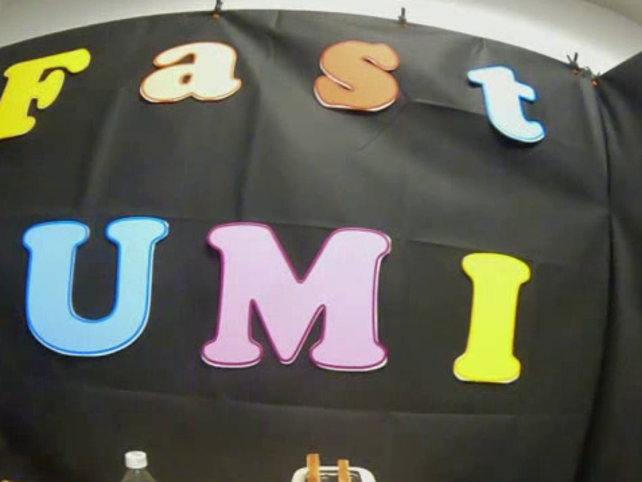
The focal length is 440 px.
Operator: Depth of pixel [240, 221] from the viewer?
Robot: 819 mm
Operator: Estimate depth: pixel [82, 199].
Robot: 810 mm
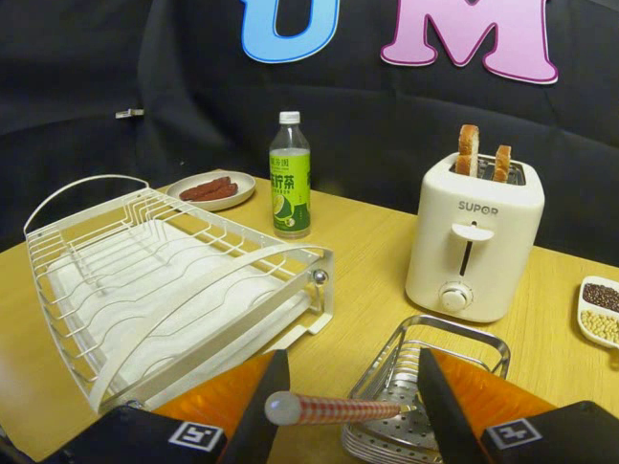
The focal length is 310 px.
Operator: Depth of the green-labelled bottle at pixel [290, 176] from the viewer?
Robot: 423 mm
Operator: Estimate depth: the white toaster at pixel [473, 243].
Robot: 246 mm
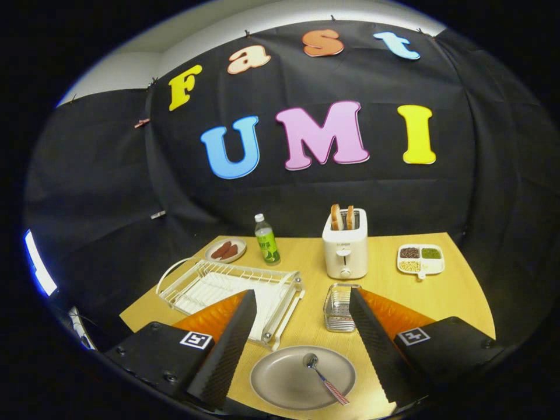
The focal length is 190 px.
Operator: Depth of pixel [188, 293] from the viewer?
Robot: 540 mm
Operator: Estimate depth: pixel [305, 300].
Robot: 453 mm
